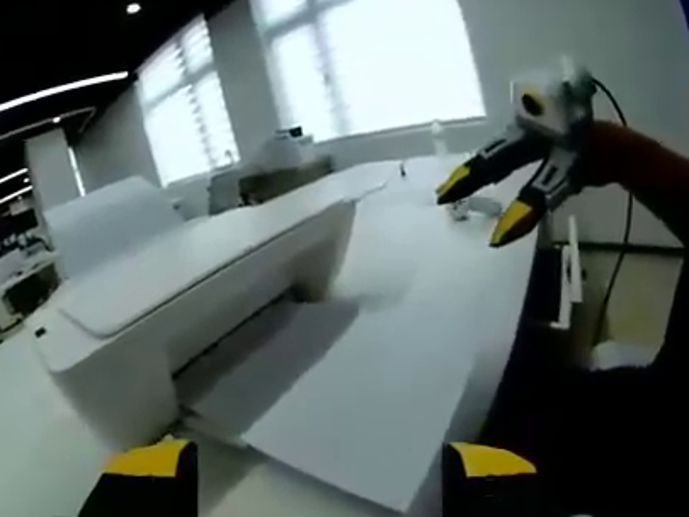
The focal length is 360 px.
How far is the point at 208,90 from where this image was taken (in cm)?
327.3

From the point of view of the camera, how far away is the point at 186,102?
137.08 inches

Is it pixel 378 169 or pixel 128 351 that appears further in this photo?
pixel 378 169

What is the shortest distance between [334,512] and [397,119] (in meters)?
2.65

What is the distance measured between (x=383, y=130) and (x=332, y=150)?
0.48m

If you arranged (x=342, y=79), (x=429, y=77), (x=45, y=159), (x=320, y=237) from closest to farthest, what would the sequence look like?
(x=320, y=237) < (x=429, y=77) < (x=342, y=79) < (x=45, y=159)

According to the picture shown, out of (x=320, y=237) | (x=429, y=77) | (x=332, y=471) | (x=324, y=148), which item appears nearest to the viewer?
(x=332, y=471)

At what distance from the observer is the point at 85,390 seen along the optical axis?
7.78 inches

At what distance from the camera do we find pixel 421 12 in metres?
2.07

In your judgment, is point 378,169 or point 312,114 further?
point 312,114

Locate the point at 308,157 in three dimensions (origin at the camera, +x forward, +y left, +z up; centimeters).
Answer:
(262.5, 25.9, 76.6)

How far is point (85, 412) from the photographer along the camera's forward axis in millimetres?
203

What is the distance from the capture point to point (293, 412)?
0.896 feet

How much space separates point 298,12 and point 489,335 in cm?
305.7

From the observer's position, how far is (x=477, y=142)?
228.5cm

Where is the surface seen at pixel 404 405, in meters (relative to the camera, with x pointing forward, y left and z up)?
(0.250, -0.046, -0.109)

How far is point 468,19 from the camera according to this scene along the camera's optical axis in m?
1.93

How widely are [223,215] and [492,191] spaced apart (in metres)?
0.74

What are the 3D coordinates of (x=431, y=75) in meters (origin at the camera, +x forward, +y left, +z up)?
(2.254, -0.633, 1.293)

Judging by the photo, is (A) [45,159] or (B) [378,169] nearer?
(B) [378,169]

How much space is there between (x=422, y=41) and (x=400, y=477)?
264.2 cm

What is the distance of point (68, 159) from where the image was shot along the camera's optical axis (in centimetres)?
428.2

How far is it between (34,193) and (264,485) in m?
6.09
